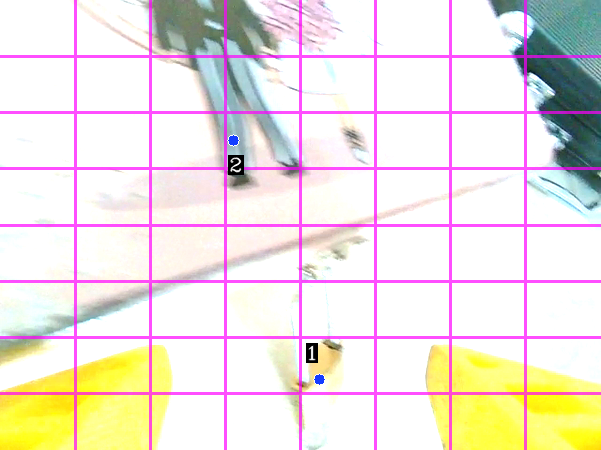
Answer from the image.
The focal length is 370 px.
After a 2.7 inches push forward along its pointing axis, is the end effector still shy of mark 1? No
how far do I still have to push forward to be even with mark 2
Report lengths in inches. 0.7
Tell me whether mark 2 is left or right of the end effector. left
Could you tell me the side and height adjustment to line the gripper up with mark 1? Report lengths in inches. right: 0.3 / down: 1.6
